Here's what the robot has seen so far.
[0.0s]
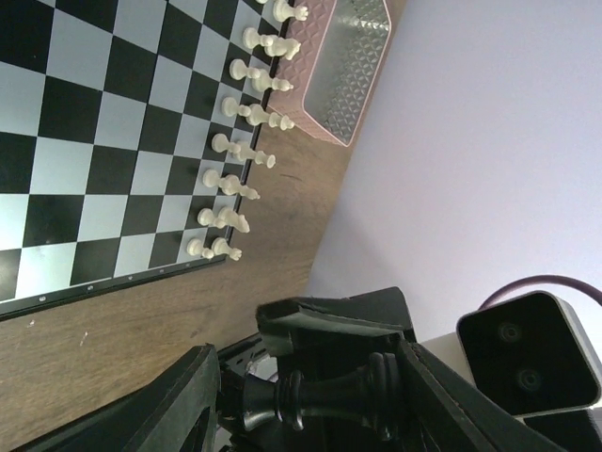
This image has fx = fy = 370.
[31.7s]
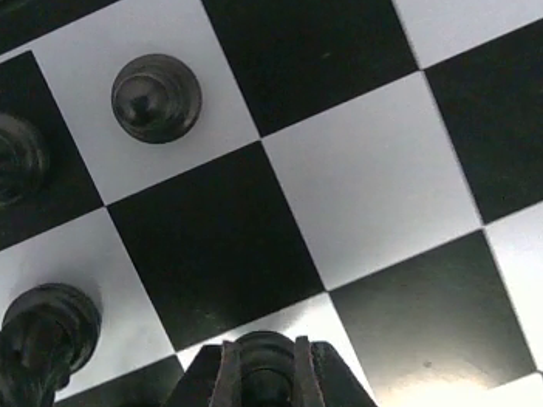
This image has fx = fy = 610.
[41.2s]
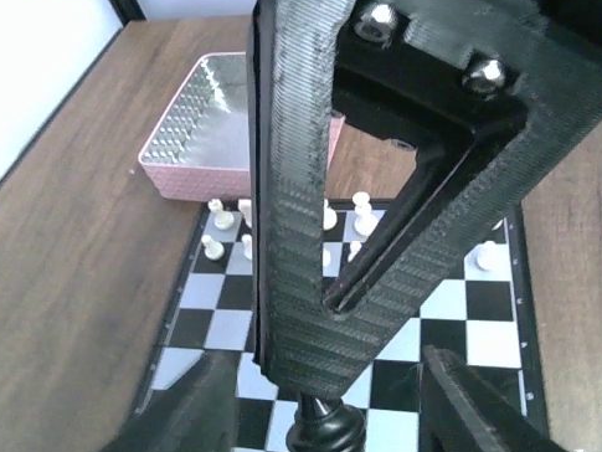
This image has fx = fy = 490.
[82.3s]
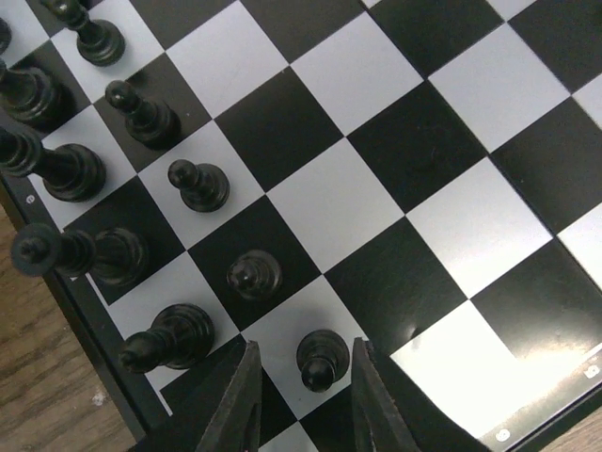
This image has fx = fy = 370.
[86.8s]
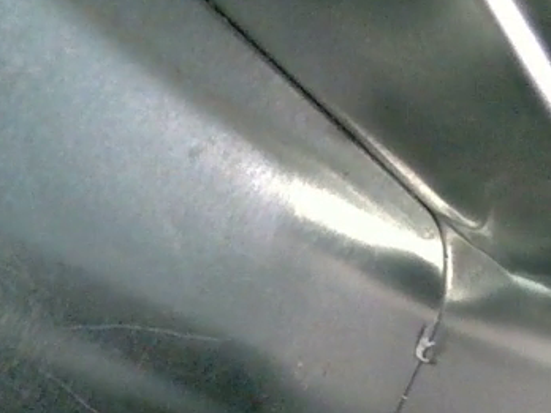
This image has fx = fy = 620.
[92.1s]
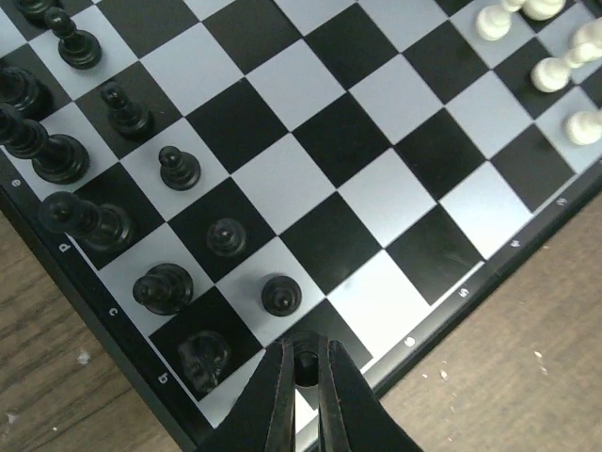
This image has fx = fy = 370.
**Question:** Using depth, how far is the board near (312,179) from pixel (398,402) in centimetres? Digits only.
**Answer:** 11

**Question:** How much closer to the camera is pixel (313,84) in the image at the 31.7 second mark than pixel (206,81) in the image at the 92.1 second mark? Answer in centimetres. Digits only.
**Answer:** 5

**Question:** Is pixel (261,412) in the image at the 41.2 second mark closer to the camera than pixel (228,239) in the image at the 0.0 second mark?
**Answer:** Yes.

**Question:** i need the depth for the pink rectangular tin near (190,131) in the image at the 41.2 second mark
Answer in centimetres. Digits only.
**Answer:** 55

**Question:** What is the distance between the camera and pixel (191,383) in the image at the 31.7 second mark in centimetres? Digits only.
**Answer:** 8

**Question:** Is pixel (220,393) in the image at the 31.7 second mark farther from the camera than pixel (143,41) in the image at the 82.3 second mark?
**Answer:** No.

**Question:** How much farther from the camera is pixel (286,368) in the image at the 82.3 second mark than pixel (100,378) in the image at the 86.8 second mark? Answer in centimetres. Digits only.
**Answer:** 3

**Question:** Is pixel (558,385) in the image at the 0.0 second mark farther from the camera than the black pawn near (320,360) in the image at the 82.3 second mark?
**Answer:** Yes.

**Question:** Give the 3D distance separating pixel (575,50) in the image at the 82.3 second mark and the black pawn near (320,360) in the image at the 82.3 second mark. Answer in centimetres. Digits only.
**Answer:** 12

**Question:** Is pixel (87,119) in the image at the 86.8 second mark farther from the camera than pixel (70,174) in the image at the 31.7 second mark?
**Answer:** No.

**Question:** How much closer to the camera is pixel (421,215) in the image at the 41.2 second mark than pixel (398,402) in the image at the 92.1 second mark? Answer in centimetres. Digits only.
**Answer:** 7

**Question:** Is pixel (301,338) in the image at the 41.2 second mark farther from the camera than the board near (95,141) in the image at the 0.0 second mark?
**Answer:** No.

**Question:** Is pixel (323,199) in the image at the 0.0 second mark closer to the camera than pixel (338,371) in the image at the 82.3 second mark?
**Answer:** No.

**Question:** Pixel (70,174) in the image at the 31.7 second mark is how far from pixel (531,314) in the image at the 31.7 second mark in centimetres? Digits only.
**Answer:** 9

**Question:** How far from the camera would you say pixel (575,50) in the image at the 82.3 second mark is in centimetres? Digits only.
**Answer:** 12

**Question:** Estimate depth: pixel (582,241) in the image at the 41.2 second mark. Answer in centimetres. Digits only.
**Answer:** 36

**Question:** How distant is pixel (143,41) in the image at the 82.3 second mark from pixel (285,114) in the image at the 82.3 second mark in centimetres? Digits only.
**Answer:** 6

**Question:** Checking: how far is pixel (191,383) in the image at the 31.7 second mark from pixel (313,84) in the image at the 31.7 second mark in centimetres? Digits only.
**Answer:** 6

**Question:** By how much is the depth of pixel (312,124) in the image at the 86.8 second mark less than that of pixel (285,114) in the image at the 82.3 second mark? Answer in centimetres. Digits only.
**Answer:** 3

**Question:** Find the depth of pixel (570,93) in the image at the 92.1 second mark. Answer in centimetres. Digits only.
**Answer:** 17

